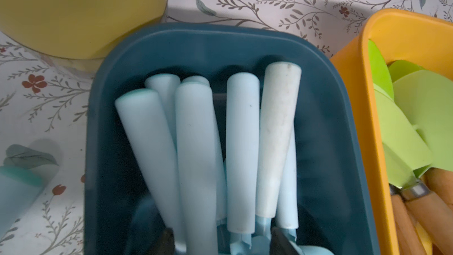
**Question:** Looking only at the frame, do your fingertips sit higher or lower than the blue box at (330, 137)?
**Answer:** Lower

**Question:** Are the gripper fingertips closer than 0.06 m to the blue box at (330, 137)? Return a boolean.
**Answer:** False

